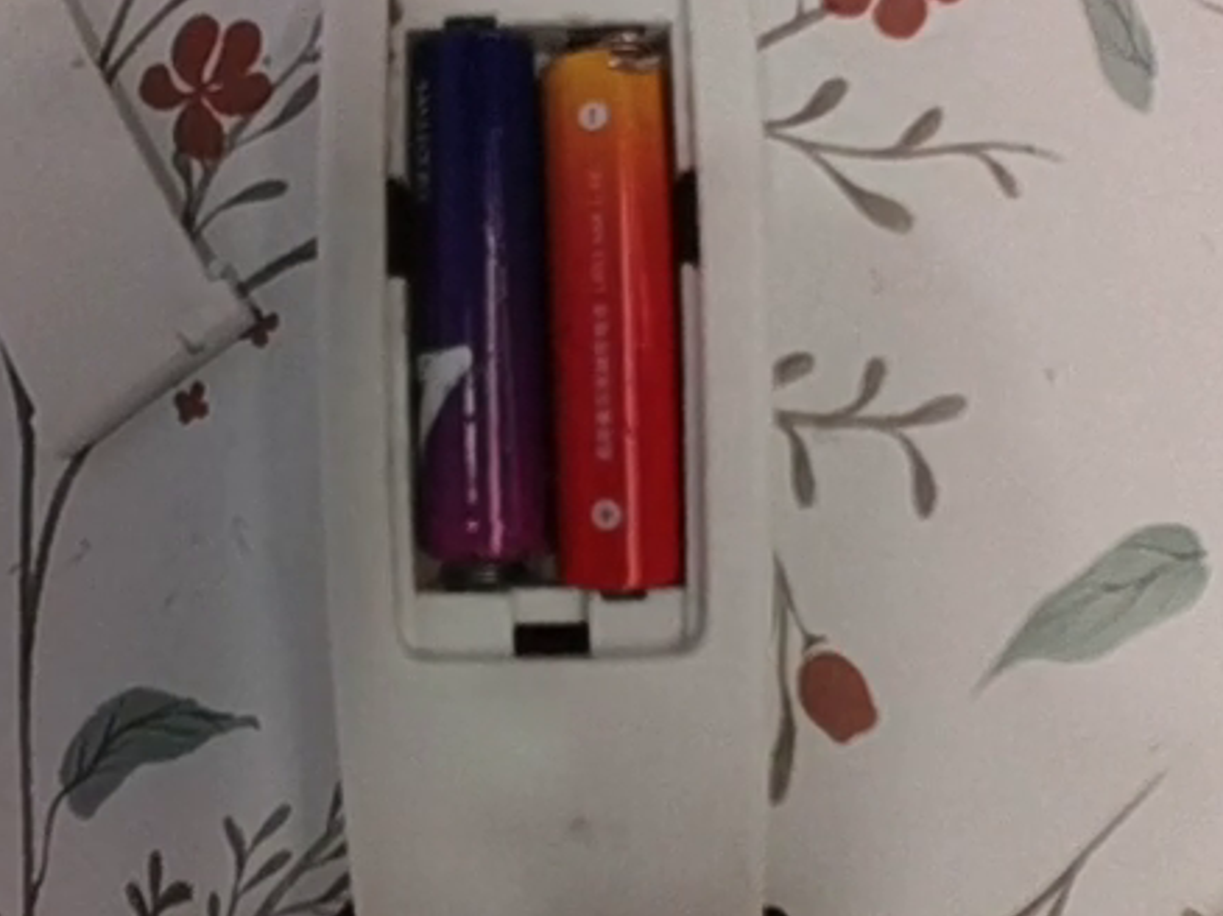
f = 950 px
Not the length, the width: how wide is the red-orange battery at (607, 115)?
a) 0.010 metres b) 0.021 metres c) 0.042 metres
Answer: a)
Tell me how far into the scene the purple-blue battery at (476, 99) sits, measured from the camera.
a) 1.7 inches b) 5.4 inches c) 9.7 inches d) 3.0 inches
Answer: d)
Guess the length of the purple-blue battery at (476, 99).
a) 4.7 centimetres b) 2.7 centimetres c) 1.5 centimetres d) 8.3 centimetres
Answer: a)
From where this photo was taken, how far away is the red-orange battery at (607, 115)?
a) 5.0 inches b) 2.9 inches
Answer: b)
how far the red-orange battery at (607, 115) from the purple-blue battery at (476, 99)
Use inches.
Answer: 0.4 inches
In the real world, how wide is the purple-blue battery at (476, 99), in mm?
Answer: 10 millimetres
